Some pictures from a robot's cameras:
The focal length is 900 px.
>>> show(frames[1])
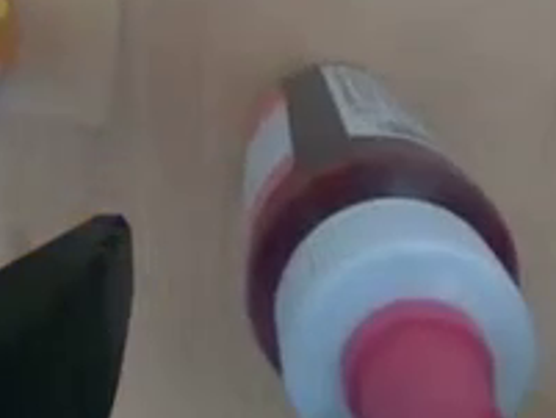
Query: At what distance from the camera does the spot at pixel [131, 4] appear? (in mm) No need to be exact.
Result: 167 mm, roughly.
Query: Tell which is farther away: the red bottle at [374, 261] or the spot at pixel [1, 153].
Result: The farther one is the spot at pixel [1, 153].
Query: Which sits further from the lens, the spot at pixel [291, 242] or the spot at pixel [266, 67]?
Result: The spot at pixel [266, 67] sits farther back.
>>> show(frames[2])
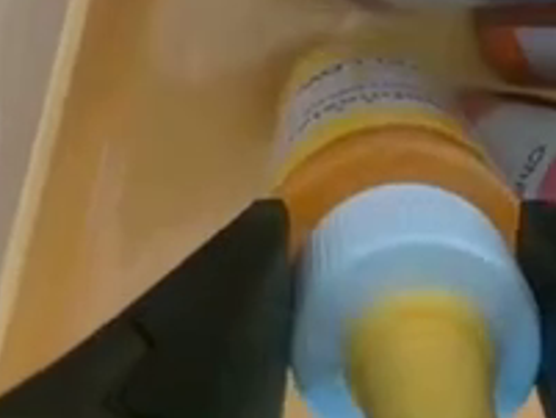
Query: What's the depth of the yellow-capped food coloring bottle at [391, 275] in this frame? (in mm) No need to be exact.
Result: Its depth is about 90 mm.
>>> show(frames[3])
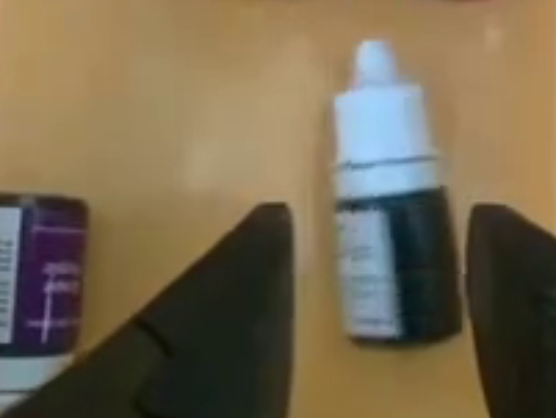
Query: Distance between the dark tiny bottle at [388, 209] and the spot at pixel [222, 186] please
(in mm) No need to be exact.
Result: My estimate is 28 mm.
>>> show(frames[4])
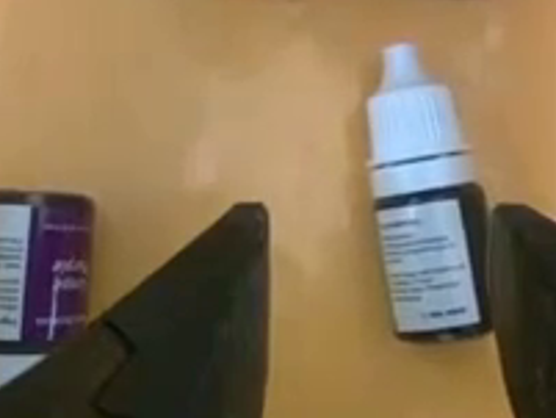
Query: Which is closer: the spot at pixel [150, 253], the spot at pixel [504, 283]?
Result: Closer: the spot at pixel [504, 283]
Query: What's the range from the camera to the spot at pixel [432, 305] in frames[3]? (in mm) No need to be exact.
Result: It's roughly 141 mm from the lens.
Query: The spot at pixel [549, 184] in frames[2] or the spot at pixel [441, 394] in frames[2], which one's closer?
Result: The nearer one is the spot at pixel [441, 394] in frames[2].
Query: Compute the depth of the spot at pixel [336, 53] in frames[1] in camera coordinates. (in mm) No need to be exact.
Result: Depth: 172 mm.
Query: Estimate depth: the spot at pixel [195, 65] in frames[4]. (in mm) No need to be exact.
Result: Approximately 150 mm.
